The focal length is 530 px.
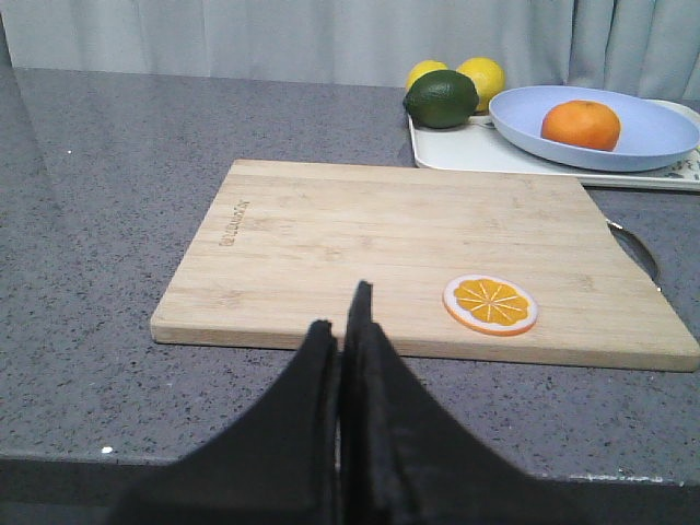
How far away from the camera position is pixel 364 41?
776 mm

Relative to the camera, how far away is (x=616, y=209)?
1.647 ft

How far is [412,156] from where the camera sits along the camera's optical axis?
58.5cm

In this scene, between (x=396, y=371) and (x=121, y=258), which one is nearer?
(x=396, y=371)

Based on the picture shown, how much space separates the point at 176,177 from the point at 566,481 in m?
0.414

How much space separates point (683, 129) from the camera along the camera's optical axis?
0.604 m

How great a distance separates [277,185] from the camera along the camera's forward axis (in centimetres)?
47.7

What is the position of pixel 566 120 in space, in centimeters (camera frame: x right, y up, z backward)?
(21.8, 11.9, -54.6)

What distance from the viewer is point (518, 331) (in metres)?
0.322

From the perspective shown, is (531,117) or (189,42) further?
(189,42)

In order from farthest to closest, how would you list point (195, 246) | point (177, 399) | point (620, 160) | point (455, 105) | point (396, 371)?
point (455, 105)
point (620, 160)
point (195, 246)
point (177, 399)
point (396, 371)

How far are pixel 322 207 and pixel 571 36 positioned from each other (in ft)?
1.730

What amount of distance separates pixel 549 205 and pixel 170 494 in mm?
457

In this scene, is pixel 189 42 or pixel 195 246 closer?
pixel 195 246

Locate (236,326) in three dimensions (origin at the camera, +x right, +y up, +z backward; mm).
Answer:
(-68, -53, -320)

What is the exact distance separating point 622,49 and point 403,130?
37.2cm

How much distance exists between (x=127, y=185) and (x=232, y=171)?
0.327 feet

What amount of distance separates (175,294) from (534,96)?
0.541 metres

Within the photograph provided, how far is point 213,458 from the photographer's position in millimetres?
65

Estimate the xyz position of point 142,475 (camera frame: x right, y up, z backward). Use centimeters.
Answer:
(-10.2, -11.6, -26.4)

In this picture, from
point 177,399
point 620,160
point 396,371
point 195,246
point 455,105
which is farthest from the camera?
point 455,105

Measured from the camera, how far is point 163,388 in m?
0.298

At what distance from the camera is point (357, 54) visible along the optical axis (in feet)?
2.579
